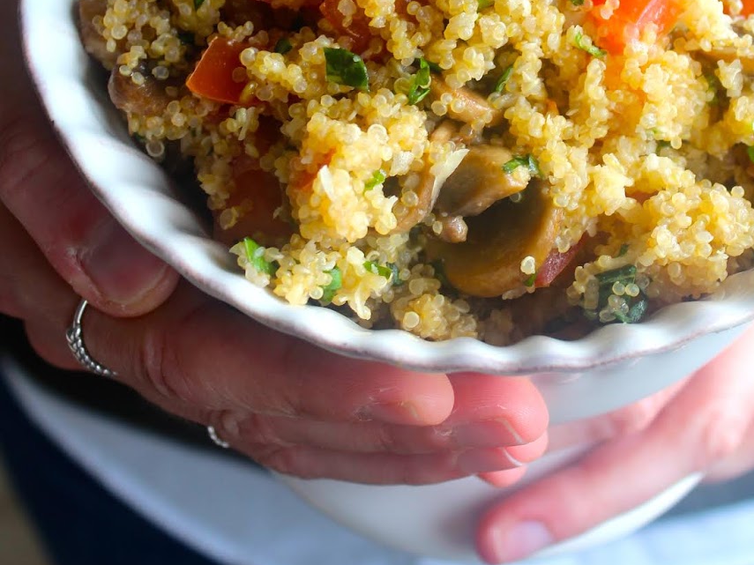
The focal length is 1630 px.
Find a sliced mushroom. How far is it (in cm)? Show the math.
Position in the image: (503, 244)
Opposite edges: (451, 285), (554, 204)
Size in pixels = √((554 − 451)² + (285 − 204)²) = 131 px
Real size ≈ 2.3 cm
Depth = focal length × real size / size in pixels = 1630 × 2.3 / 131 = 28.6 cm
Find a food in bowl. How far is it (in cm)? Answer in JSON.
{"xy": [486, 24], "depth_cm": 28.6}
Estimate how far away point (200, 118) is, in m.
0.301
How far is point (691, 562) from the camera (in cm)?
44.7
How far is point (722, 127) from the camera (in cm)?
30.3
